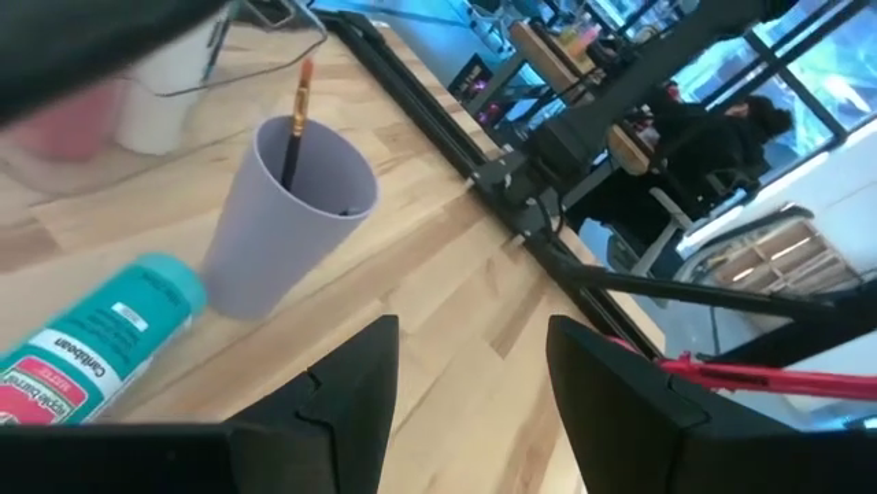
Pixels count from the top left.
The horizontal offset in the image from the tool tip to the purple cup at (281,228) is 9.6 centimetres left.
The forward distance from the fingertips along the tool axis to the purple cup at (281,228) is 13.1 centimetres.
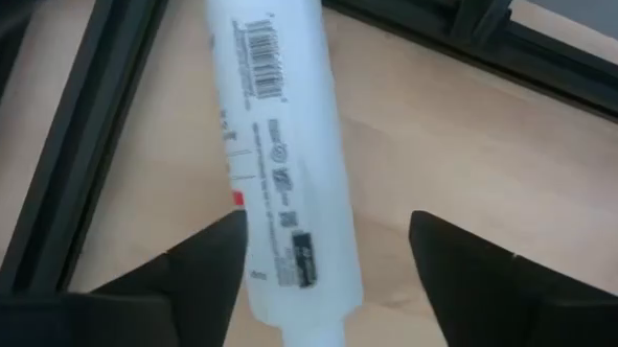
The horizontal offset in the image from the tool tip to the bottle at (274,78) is 2.1 centimetres left.
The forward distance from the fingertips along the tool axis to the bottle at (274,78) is 2.3 centimetres.
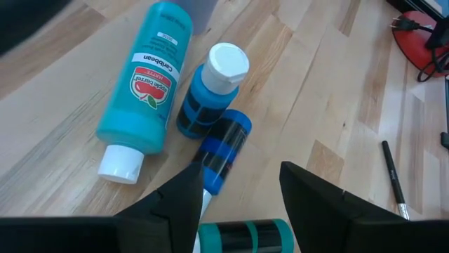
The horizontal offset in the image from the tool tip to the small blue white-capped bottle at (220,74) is 1.3 centimetres left.
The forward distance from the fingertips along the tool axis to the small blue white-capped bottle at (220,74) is 4.3 centimetres.
